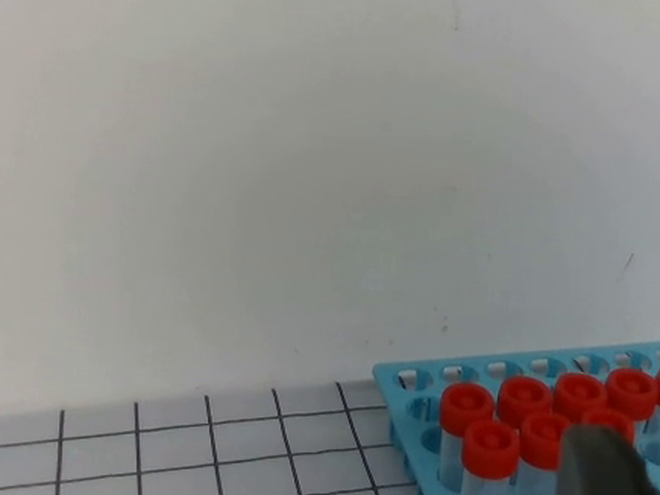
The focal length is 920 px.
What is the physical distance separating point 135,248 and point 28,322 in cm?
8.9

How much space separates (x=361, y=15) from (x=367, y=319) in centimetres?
22.6

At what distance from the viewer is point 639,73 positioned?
2.064 feet

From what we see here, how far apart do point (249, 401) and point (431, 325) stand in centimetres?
14.8

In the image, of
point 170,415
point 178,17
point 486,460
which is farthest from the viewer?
point 170,415

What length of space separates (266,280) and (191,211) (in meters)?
0.075

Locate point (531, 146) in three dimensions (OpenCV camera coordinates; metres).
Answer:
(0.140, -0.070, 0.638)

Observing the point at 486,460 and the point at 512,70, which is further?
the point at 512,70

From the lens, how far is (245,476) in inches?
24.34

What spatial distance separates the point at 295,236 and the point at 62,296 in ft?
0.523

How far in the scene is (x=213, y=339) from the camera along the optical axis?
67.0 centimetres

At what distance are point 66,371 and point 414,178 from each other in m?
0.278

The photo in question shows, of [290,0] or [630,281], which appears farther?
[630,281]

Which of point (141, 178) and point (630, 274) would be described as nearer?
point (141, 178)

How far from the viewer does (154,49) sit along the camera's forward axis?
563 mm

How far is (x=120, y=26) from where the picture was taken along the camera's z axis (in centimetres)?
55.4

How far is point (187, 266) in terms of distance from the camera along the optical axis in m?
0.637

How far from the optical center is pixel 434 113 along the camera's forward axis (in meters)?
0.615

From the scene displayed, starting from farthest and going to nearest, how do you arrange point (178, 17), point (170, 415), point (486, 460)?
point (170, 415), point (178, 17), point (486, 460)

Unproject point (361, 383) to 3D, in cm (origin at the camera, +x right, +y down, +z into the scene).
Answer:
(2.5, 10.6, 71.7)

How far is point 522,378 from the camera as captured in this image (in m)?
0.539

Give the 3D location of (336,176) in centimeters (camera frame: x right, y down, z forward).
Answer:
(0.4, -4.8, 62.4)

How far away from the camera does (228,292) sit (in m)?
0.653
